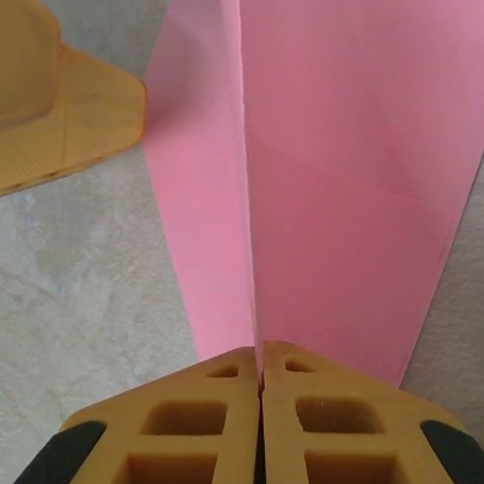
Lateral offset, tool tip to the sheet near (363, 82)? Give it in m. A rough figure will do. right 0.02
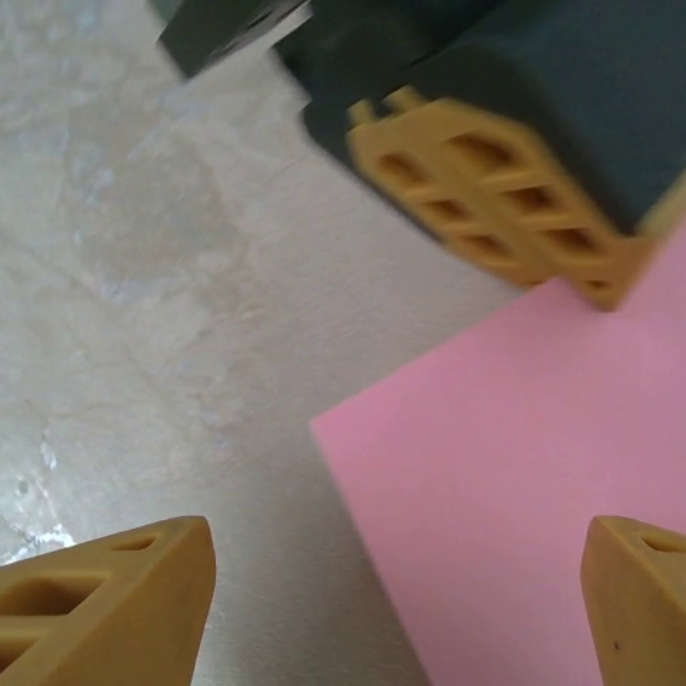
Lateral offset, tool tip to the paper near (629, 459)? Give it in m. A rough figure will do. right 0.05
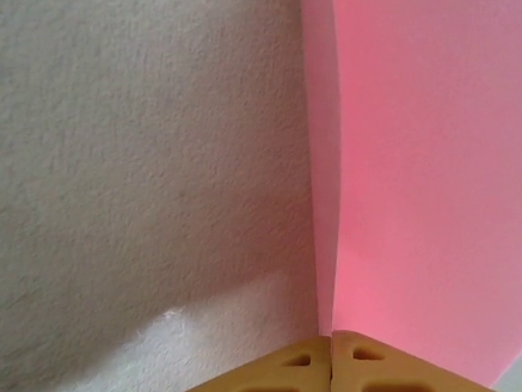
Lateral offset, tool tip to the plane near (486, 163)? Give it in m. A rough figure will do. right 0.04
